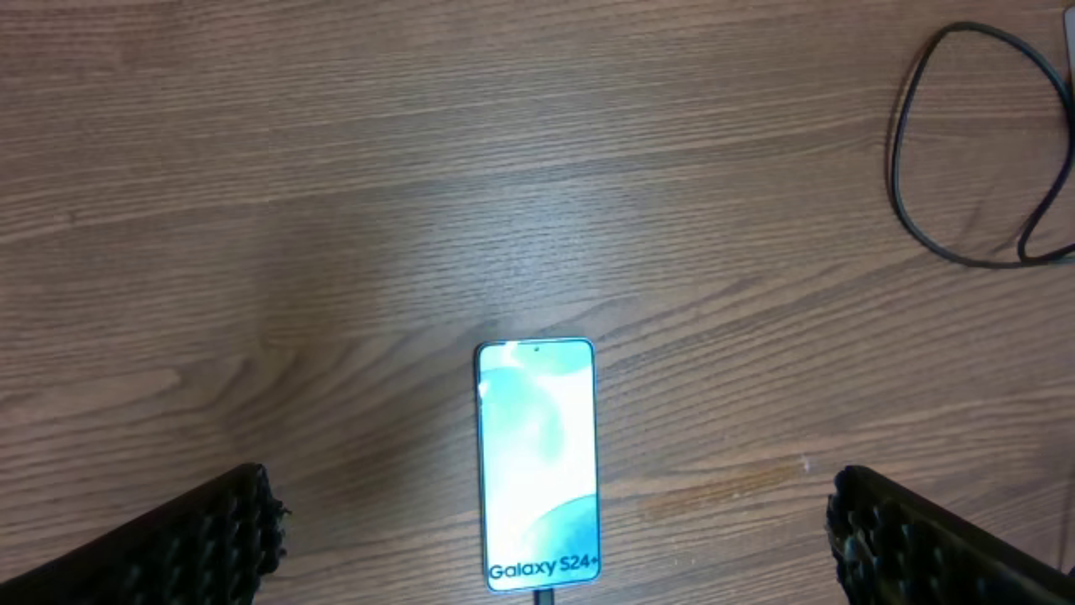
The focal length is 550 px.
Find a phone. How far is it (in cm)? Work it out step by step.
Location: (534, 378)
Opposite edges: (481, 467), (595, 462)
Size in the image = sqrt((595 - 481)^2 + (467 - 462)^2) = 114 px
Actual size ≈ 7.3 cm
Depth = focal length * actual size / size in the image = 550 * 7.3 / 114 = 35.2 cm
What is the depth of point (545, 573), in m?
0.345
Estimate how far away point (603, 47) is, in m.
0.360
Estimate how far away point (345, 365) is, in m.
0.330
